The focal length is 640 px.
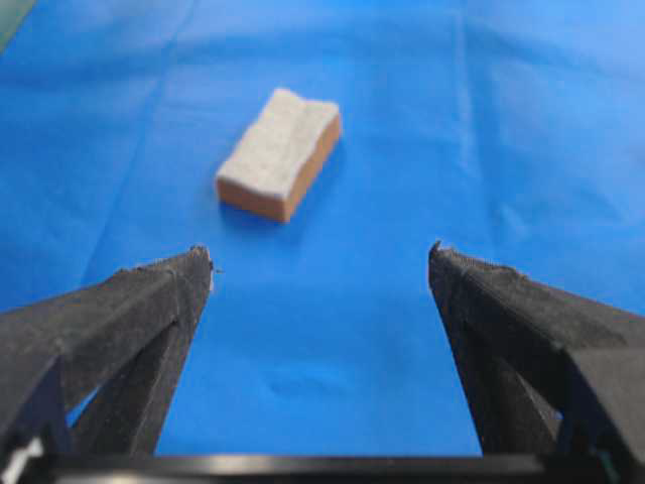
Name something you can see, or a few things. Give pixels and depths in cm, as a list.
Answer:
- sponge (280, 153): 45.2 cm

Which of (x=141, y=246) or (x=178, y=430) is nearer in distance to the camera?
(x=178, y=430)

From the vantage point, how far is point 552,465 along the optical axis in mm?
85

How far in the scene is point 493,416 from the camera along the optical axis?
12.6 cm

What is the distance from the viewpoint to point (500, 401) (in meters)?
0.13

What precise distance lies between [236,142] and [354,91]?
12.2 centimetres

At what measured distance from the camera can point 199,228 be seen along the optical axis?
447 mm

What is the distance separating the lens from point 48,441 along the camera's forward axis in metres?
0.09

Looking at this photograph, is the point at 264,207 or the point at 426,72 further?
the point at 426,72

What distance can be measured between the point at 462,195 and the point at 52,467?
415 millimetres

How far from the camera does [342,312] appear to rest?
400 mm

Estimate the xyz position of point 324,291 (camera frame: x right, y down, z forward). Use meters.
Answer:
(0.008, 0.035, 0.410)

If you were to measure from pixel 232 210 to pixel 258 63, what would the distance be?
0.629 ft

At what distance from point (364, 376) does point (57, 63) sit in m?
0.42

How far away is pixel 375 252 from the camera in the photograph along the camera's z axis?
1.423 feet

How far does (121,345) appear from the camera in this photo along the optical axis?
0.11 m

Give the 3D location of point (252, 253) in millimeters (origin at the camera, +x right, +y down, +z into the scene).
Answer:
(-40, 11, 432)

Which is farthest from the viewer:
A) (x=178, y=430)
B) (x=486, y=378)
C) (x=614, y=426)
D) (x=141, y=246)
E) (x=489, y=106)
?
(x=489, y=106)
